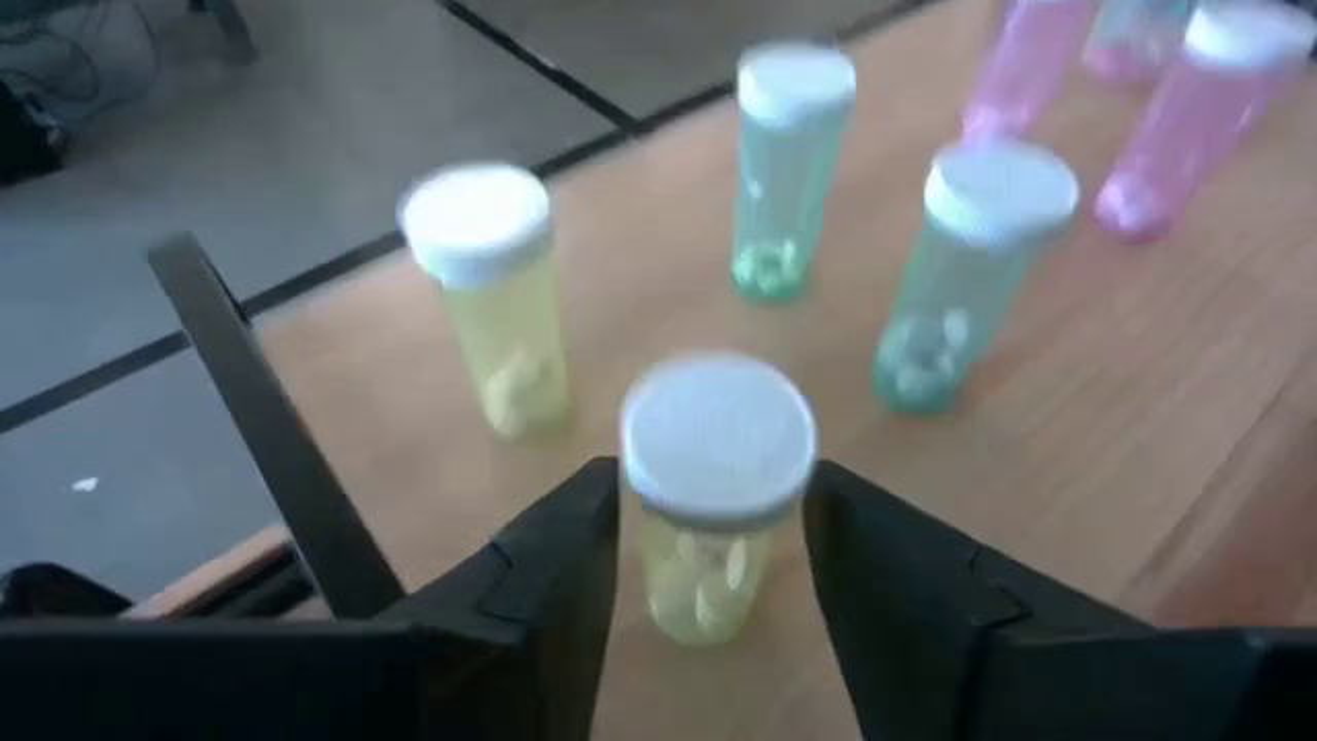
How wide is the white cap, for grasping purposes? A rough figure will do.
About 0.03m
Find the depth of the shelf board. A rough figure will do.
About 0.17m
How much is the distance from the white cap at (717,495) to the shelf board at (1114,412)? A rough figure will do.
About 0.13m
